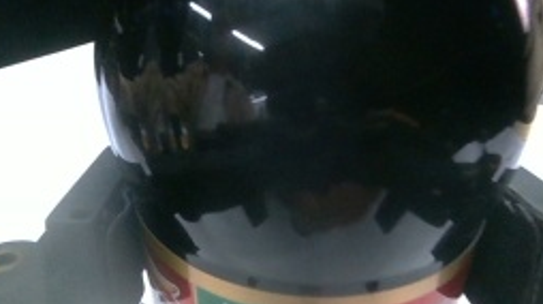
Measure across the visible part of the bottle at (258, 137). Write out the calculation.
Real span ≈ 5.3 cm
Edge pixels: (112, 137), (522, 137)
Span in the image = 522 - 112 = 410 px
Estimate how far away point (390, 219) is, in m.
0.055
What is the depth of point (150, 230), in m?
0.068
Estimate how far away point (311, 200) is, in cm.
5.2
